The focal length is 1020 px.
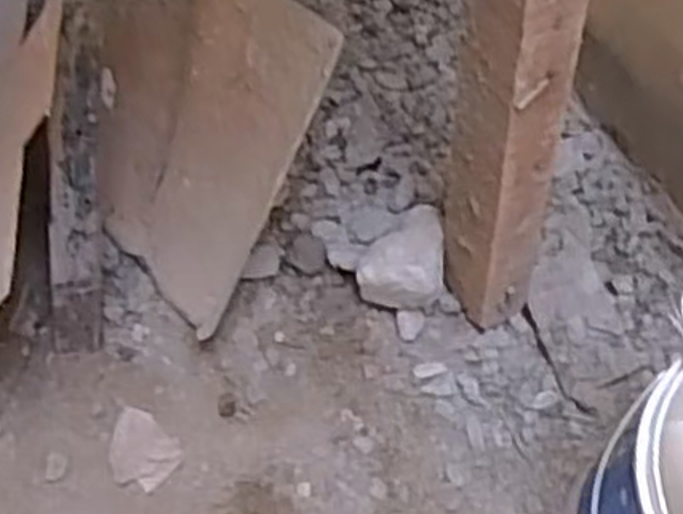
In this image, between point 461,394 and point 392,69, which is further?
point 392,69

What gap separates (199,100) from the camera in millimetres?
736

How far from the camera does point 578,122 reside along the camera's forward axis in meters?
0.831

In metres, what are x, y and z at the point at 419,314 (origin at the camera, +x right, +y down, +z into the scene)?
(0.059, 0.044, 0.771)

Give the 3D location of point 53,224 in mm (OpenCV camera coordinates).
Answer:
(-196, -22, 692)

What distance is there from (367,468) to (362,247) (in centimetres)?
16.5

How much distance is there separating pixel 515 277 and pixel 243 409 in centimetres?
21.5

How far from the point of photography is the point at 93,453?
2.314 ft

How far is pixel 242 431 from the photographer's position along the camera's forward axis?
721 millimetres

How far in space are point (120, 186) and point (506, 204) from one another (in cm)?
30.7

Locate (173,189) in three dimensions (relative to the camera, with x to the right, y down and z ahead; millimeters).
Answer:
(-126, -50, 763)

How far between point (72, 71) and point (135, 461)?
0.265m

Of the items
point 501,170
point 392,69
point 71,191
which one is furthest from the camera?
point 392,69

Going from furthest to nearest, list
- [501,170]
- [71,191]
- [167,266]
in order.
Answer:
[167,266] → [71,191] → [501,170]

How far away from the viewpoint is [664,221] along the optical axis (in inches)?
31.38

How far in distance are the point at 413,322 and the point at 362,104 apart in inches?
7.59

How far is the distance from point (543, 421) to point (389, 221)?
189mm

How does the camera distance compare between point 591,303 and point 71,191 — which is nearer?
point 71,191

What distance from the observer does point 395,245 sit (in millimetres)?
744

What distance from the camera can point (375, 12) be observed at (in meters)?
0.893

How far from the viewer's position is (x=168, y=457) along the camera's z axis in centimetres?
70.1

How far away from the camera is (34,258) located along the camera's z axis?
29.83 inches
